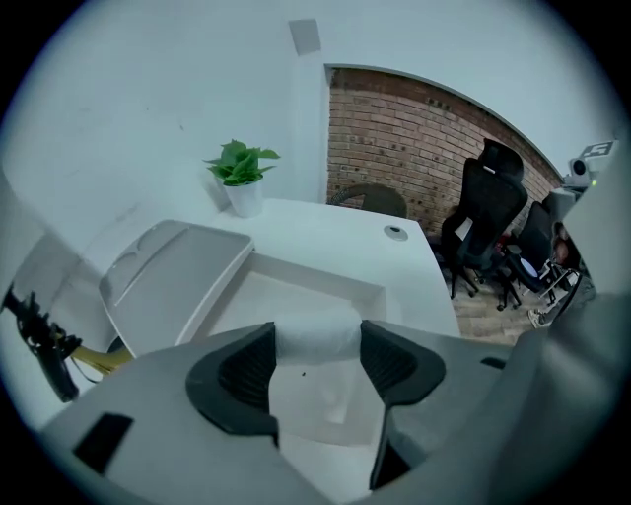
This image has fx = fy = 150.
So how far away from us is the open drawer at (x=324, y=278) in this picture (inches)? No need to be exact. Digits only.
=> 8
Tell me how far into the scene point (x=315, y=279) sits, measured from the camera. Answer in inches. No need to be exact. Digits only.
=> 8
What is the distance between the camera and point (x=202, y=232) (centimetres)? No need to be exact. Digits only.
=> 21
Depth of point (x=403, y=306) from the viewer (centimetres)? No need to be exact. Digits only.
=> 23
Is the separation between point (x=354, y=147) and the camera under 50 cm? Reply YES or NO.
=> NO
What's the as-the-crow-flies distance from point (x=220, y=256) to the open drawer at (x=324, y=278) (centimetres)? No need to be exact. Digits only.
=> 14
